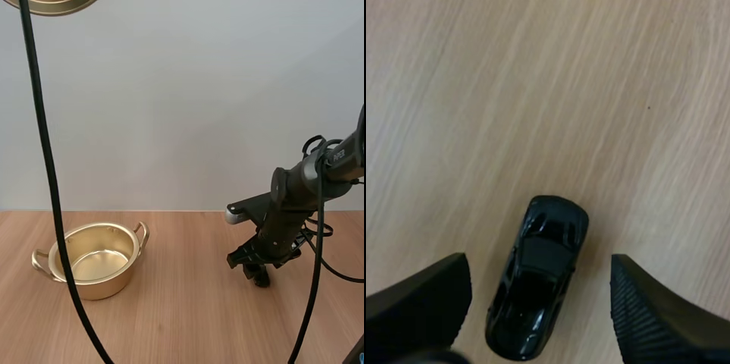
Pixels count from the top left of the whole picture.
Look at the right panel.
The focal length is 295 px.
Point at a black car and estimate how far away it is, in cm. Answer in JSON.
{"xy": [537, 291], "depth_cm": 11.5}
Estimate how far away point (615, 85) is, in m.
0.141
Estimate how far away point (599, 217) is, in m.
0.141
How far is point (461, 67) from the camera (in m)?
0.135
